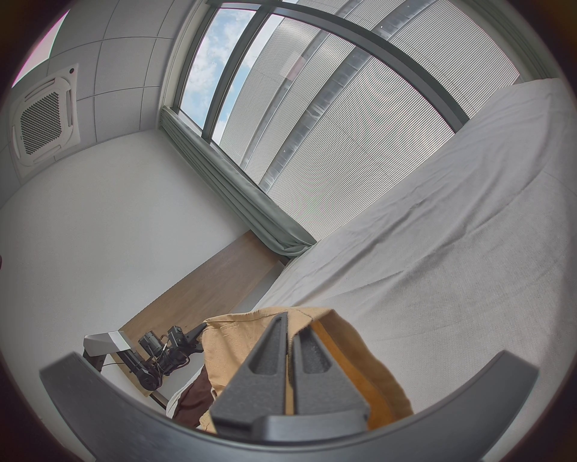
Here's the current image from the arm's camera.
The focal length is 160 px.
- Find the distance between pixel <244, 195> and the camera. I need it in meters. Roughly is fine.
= 1.30
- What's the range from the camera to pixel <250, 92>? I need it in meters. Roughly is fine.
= 1.00
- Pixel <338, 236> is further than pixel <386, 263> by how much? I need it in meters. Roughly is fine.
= 0.56
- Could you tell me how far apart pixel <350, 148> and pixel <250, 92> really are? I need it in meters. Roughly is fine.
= 0.95
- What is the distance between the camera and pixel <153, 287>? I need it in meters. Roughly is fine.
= 0.79
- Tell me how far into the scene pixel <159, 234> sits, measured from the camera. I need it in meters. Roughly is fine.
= 1.00
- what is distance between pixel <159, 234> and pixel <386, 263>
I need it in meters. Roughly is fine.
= 1.41
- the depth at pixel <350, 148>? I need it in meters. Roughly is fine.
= 0.88
